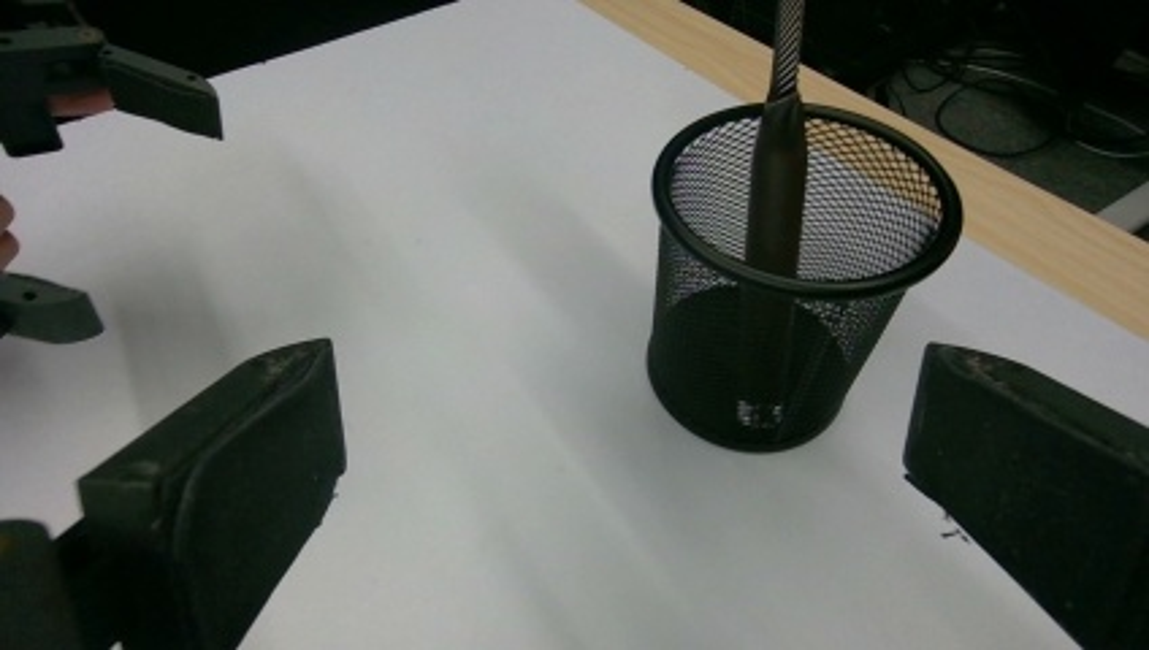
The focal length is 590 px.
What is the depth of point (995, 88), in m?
1.510
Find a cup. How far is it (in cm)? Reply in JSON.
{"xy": [798, 337], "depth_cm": 17.7}
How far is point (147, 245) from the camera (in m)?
0.321
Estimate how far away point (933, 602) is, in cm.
19.3
